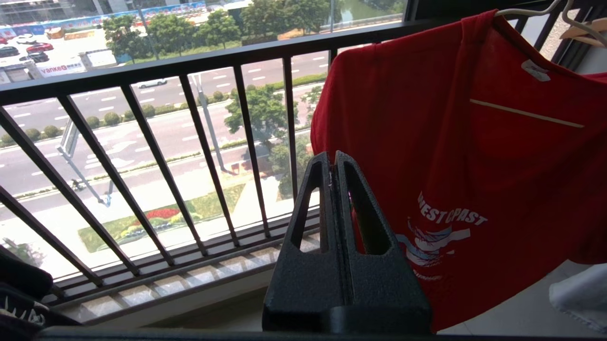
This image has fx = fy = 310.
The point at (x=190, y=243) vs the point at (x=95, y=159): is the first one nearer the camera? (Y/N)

N.

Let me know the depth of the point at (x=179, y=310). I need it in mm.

~1189 millimetres.

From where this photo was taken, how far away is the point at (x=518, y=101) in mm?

~369 millimetres.

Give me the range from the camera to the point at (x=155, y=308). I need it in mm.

~1131 millimetres.

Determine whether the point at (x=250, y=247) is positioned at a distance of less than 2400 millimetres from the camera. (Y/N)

Y.

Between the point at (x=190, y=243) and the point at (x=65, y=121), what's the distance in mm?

~593 millimetres.

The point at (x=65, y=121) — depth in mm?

~700 millimetres.

